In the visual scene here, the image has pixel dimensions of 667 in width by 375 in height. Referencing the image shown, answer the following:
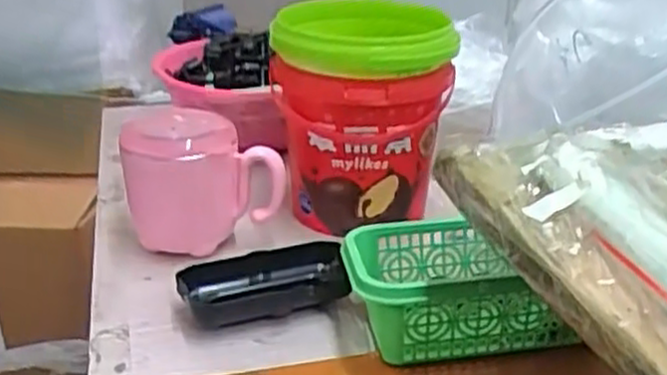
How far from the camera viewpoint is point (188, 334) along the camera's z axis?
47.5 cm

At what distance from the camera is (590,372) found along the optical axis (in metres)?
0.44

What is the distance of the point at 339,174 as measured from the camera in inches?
22.14

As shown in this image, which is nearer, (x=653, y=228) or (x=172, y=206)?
(x=653, y=228)

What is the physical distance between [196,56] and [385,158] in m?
0.29

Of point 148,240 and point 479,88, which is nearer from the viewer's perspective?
point 148,240

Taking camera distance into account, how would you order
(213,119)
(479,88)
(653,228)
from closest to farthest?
(653,228) → (213,119) → (479,88)

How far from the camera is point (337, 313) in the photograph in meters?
0.50

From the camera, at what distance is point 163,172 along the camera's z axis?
509mm

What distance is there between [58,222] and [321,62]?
1.15 meters

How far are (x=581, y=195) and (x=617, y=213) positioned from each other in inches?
0.89

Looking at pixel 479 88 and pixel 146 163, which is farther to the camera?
pixel 479 88

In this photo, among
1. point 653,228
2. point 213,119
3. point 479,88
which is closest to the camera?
point 653,228

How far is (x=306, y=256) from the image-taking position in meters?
0.53

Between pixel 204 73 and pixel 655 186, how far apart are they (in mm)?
514

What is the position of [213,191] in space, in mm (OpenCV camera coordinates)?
(-82, 3, 537)

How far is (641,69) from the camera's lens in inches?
17.57

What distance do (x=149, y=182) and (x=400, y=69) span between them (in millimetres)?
183

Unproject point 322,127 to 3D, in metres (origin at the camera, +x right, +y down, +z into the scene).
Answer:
(-0.008, -0.042, 0.545)

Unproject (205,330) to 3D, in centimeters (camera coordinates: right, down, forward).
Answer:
(-7.9, 8.9, 47.9)

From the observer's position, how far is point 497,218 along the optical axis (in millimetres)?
327

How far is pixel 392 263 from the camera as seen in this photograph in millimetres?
493

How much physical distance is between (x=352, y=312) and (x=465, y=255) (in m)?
0.08
